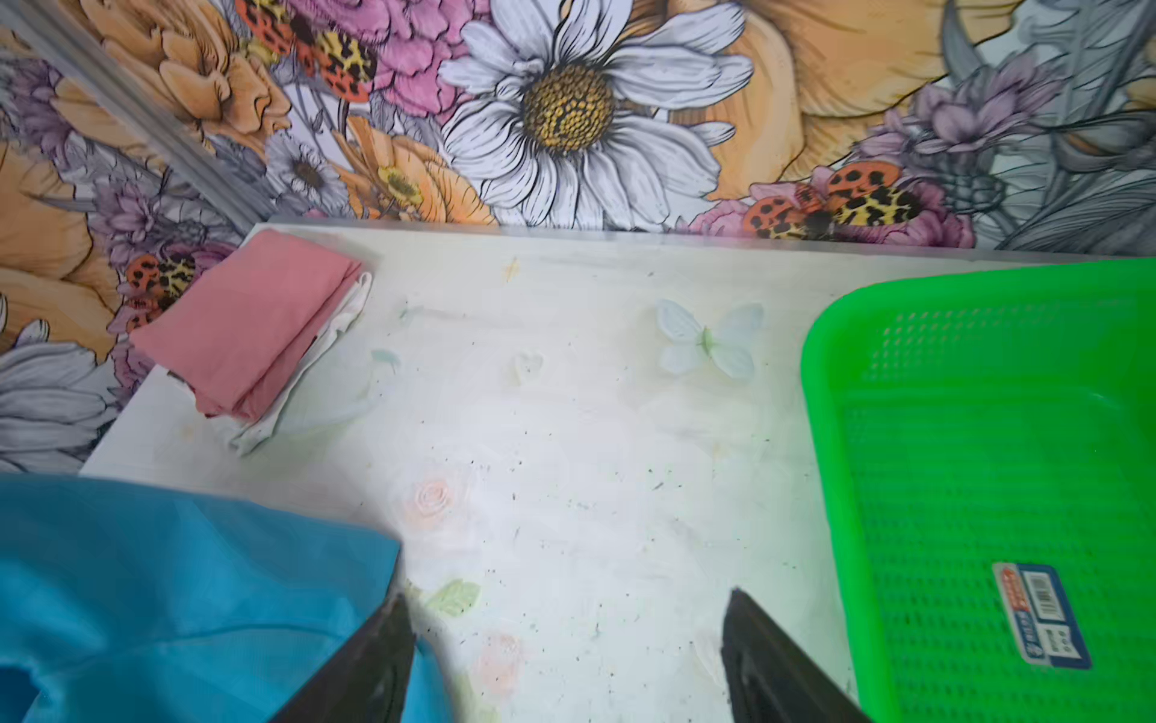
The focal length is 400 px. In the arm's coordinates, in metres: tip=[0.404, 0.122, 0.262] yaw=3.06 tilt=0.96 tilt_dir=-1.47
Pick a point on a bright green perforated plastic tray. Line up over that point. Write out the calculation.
Bright green perforated plastic tray: pixel (981, 382)
Where the gripper would land: (649, 603)
Offset right in the picture ≈ 0.267 m
Offset up in the picture ≈ 0.144 m
Picture right, in the arm's axes = (cos(yaw), sin(yaw)) = (cos(3.06), sin(3.06)) = (-0.997, 0.082)
Picture up, in the arm's axes = (-sin(yaw), cos(yaw)) = (-0.082, -0.997)
Move = offset right · picture right + offset up · picture up = 0.267 · (-0.997, 0.082) + 0.144 · (-0.082, -0.997) = (-0.278, -0.122) m
Target = tip + move = (0.404, 0.122) + (-0.278, -0.122) = (0.126, 0.000) m
Length of the move = √((-0.278)² + (-0.122)²) = 0.304 m
Lined up to begin with (within 0.02 m)? 0.304 ≥ 0.02, so no
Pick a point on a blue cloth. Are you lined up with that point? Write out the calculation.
Blue cloth: pixel (178, 606)
Where the gripper would land: (649, 603)
Offset right in the picture ≈ -0.279 m
Offset up in the picture ≈ -0.004 m
Picture right, in the arm's axes = (cos(yaw), sin(yaw)) = (cos(3.06), sin(3.06)) = (-0.997, 0.082)
Picture up, in the arm's axes = (-sin(yaw), cos(yaw)) = (-0.082, -0.997)
Move = offset right · picture right + offset up · picture up = -0.279 · (-0.997, 0.082) + (-0.004) · (-0.082, -0.997) = (0.278, -0.019) m
Target = tip + move = (0.404, 0.122) + (0.278, -0.019) = (0.682, 0.103) m
Length of the move = √(0.278² + (-0.019)²) = 0.279 m
Lined up (within 0.02 m)? 0.279 ≥ 0.02, so no
